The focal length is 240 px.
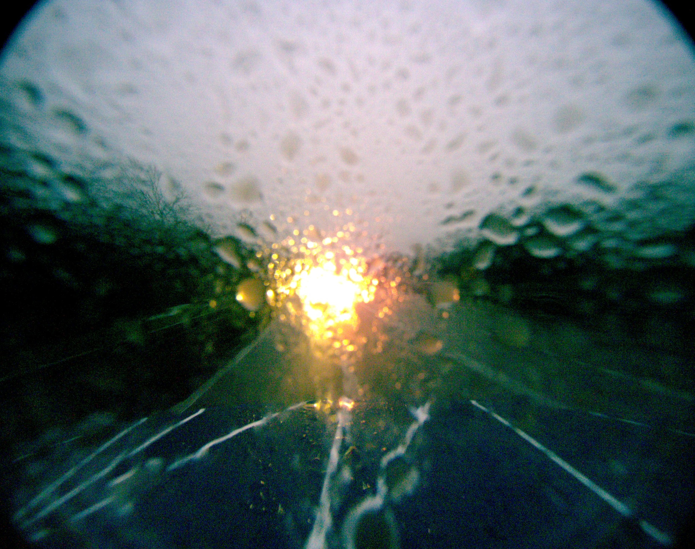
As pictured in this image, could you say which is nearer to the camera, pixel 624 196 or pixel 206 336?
pixel 206 336

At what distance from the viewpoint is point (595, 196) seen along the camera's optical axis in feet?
128

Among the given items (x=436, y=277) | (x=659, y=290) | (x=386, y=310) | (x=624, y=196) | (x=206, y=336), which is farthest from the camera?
(x=436, y=277)

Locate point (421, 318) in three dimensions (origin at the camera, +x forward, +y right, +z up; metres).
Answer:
(9.83, 2.91, -1.64)

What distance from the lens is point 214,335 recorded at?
6301 millimetres

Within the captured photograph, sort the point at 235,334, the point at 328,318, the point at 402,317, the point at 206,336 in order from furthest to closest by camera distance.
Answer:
the point at 402,317, the point at 328,318, the point at 235,334, the point at 206,336

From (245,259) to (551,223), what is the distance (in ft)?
158

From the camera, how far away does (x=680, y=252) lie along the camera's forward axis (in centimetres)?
2251

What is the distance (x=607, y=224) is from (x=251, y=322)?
48531 mm

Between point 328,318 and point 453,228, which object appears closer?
point 328,318

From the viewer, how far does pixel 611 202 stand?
37244 mm

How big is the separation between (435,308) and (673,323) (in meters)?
8.09

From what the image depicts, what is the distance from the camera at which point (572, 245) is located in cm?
3553

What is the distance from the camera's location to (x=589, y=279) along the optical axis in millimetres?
37979

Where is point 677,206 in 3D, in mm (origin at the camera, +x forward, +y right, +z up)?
(34959, 47097, 10151)

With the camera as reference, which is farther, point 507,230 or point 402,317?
point 507,230

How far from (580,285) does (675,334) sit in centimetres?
3394

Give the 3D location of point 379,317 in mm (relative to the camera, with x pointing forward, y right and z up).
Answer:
(9657, 1216, -1602)

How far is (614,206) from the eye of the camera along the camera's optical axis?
123ft

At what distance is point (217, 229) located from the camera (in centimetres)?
6890

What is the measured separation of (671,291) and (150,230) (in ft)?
187

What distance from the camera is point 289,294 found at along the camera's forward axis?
19.1m

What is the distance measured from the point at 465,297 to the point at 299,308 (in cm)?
1275
